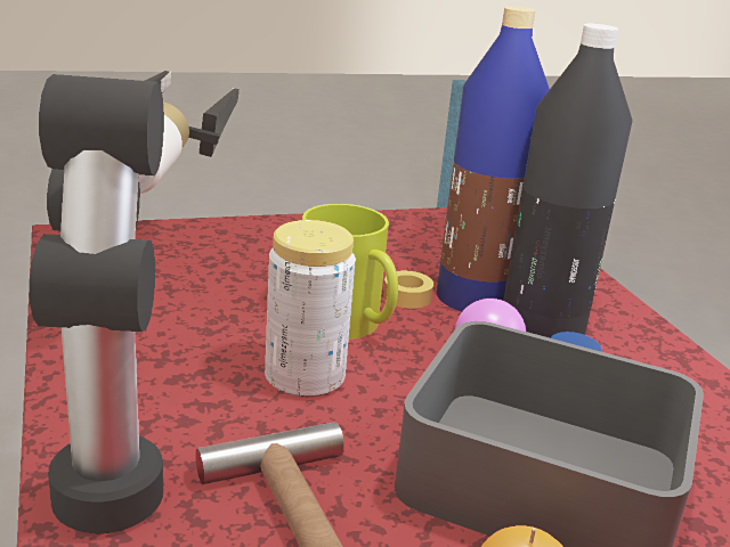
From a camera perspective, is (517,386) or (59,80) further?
(517,386)

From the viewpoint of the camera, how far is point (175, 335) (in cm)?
82.9

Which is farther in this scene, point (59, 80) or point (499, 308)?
point (499, 308)

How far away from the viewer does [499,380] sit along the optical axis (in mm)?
755

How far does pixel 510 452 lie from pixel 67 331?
299 mm

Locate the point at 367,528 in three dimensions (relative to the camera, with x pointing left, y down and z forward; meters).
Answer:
(-0.002, 0.181, 0.611)

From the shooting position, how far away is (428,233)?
43.89 inches

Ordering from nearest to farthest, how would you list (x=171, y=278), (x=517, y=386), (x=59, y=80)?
(x=59, y=80)
(x=517, y=386)
(x=171, y=278)

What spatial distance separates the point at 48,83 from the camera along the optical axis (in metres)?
0.517

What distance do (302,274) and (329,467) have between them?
0.506 ft

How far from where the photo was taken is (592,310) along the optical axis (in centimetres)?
95.1

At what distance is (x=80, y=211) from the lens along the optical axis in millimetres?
518

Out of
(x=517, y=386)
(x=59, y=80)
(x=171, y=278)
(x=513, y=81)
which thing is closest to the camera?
(x=59, y=80)

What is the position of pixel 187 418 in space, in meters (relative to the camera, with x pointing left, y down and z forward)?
(0.146, 0.120, 0.710)

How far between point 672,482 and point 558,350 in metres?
0.135

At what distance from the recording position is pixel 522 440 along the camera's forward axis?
0.716 m

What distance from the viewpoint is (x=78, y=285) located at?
0.511m

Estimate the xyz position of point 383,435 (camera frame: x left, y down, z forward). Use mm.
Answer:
(-16, 134, 711)

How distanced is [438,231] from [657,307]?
5.930ft

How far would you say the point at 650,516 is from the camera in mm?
557

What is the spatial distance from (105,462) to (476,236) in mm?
453

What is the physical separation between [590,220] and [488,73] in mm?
172

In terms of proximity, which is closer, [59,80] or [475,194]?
[59,80]
